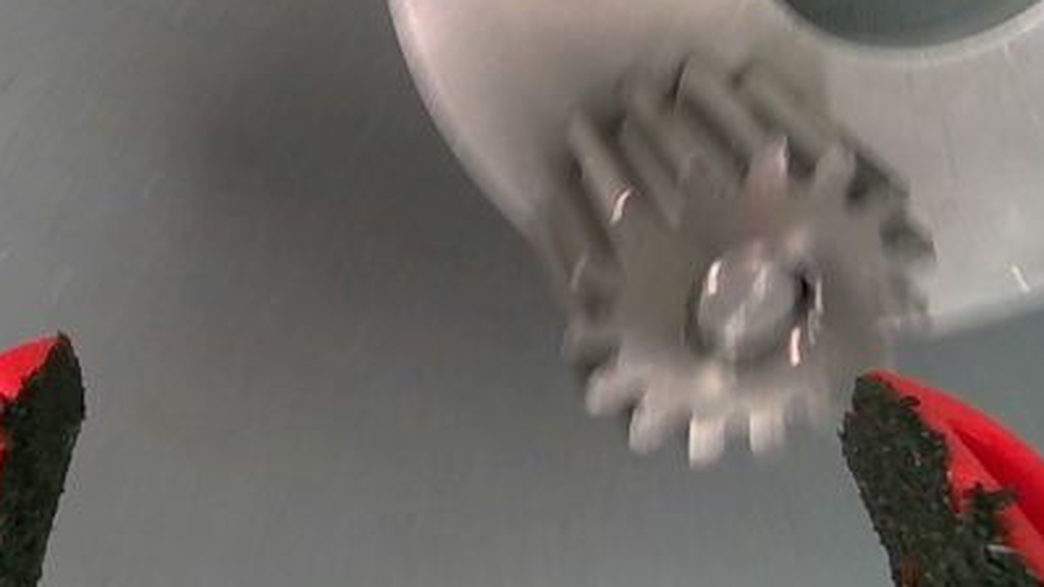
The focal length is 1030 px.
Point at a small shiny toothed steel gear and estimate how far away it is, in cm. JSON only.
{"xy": [730, 242], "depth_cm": 11.3}
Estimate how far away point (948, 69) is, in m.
0.13
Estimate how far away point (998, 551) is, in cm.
7.2
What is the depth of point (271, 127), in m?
0.14
